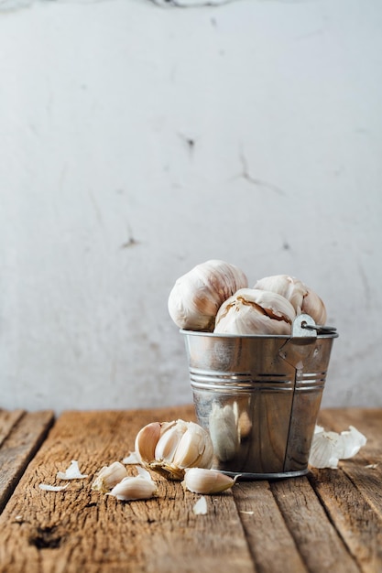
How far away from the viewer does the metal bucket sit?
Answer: 68.0 cm
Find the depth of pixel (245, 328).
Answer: 66.9 cm
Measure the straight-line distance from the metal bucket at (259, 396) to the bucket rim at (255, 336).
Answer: 4.3 cm
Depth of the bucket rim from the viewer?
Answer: 66.7 cm
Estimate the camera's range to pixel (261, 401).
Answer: 68.1 cm
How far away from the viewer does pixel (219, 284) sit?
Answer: 69.0 cm
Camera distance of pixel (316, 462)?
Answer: 73.5 cm
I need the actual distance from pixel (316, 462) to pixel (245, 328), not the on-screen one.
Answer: 13.0 cm
